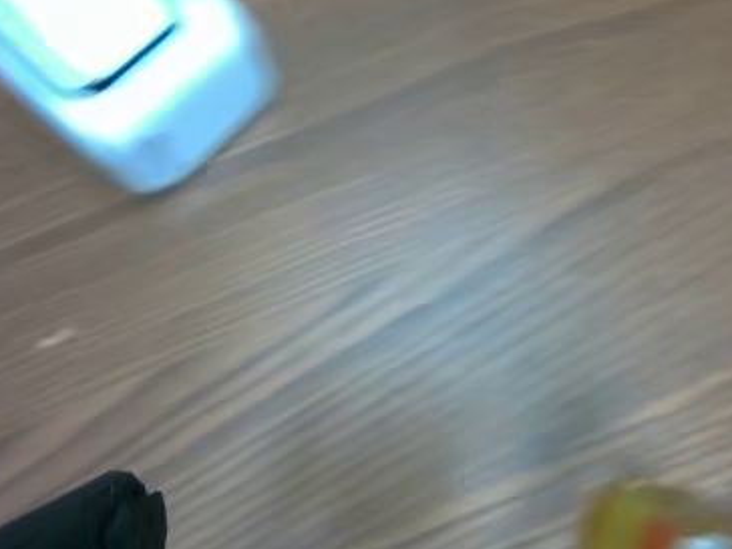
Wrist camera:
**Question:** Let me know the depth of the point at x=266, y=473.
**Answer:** 0.332 metres, roughly.

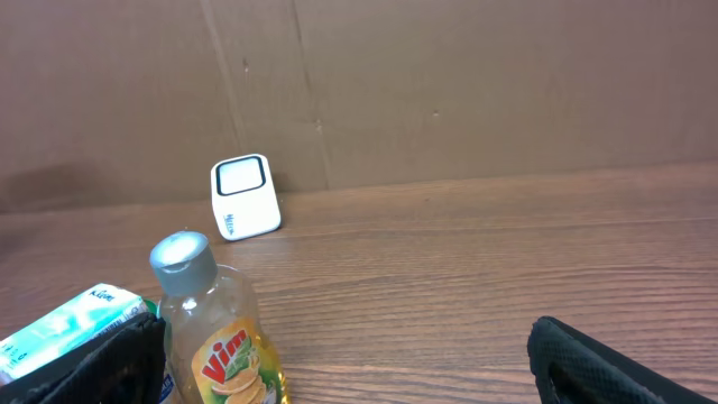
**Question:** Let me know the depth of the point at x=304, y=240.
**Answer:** 0.506 metres, roughly.

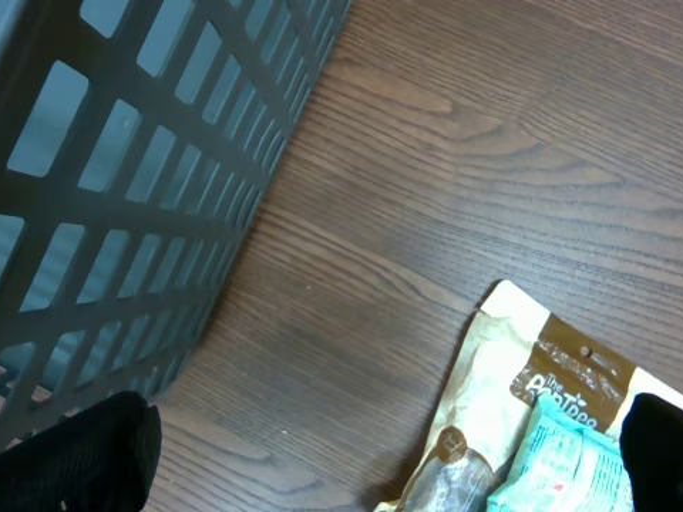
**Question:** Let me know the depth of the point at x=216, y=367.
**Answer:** 0.342 metres, roughly.

